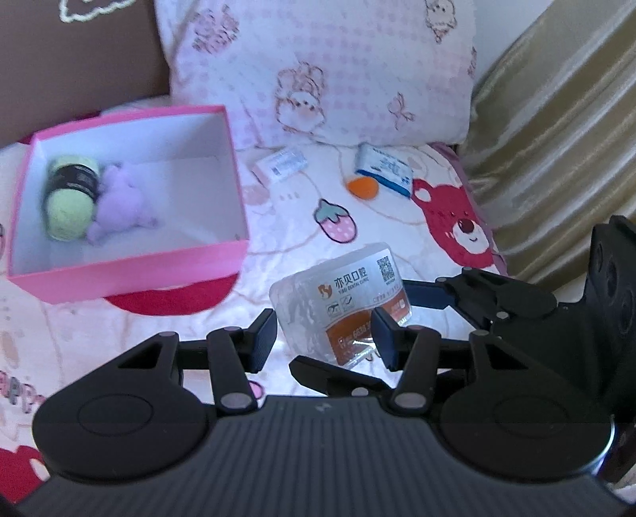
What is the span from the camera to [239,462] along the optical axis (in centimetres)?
4.2

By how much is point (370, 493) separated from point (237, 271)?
0.35m

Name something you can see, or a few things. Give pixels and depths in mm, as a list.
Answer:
- small white carton (282,163): 461 mm
- purple plush (119,203): 323 mm
- blue-white tissue pack (384,169): 537 mm
- orange sponge (362,187): 504 mm
- green yarn ball (70,195): 264 mm
- pink pillow (318,64): 427 mm

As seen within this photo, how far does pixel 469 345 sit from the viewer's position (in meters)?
0.09

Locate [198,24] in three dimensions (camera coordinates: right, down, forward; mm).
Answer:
(-175, -317, 309)

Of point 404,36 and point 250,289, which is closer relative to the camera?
point 250,289

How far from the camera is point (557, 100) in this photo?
60.6 centimetres

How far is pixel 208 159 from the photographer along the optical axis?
1.422 feet

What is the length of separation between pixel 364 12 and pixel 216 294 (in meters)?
0.50

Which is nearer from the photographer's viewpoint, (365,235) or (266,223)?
(266,223)

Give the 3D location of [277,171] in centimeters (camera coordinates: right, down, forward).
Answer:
(-6.8, -11.8, 45.2)

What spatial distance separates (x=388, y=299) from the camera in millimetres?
178

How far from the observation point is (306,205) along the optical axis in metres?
0.47

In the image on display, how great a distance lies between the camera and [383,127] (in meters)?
0.54

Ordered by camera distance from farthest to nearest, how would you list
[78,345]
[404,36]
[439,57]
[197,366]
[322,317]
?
[439,57], [404,36], [78,345], [322,317], [197,366]

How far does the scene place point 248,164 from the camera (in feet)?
1.52

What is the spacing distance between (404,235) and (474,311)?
0.36 m

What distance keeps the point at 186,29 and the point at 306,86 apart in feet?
0.71
